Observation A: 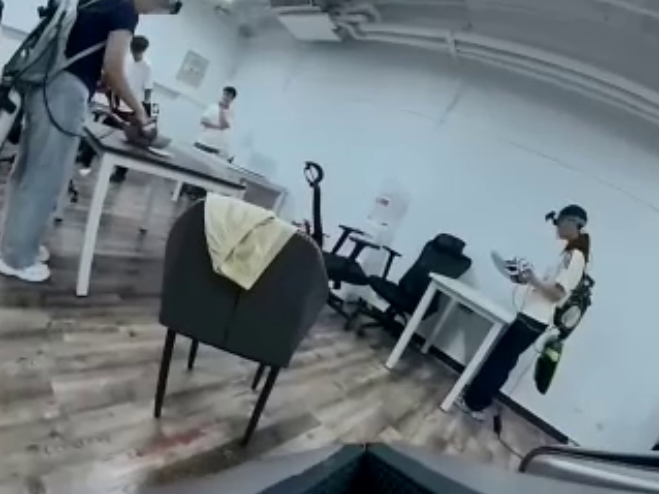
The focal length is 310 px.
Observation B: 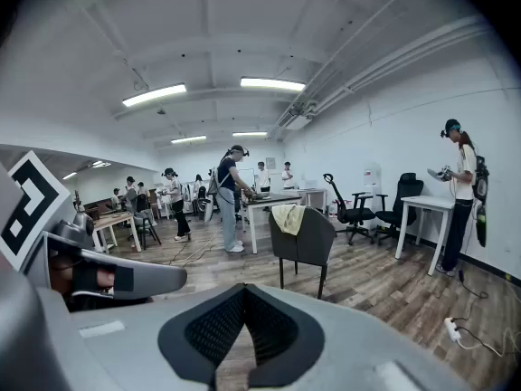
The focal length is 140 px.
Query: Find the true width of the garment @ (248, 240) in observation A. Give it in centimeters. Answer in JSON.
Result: {"answer_cm": 17.0}
